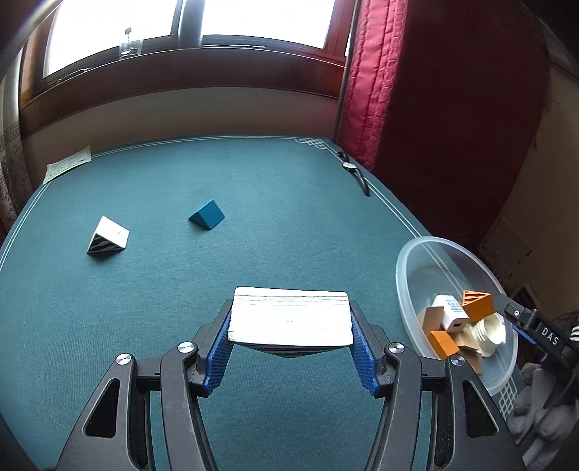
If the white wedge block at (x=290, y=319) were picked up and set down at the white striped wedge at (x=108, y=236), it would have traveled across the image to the left.
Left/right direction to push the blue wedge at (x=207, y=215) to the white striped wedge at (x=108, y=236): left.
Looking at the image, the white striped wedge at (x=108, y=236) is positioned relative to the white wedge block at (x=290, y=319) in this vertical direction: up.
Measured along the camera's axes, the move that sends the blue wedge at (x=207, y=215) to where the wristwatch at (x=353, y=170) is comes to 9.0 inches to the right, 4.7 inches up and 7.2 inches forward.
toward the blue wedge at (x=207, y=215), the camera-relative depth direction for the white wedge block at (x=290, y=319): farther
